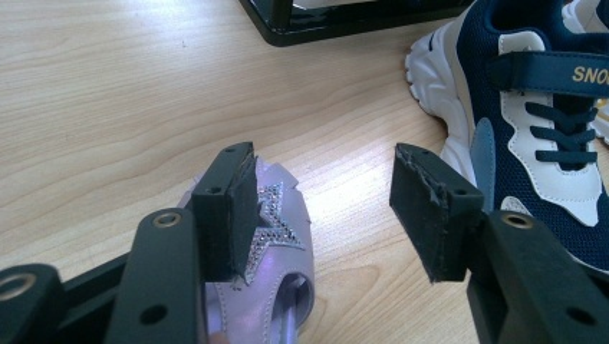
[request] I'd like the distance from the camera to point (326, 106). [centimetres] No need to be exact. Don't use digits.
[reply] Twenty-four centimetres
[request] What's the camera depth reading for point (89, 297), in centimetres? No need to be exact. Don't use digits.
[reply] Six centimetres
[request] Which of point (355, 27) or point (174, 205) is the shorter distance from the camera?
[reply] Point (174, 205)
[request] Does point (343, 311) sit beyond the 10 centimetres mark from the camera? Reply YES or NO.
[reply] YES
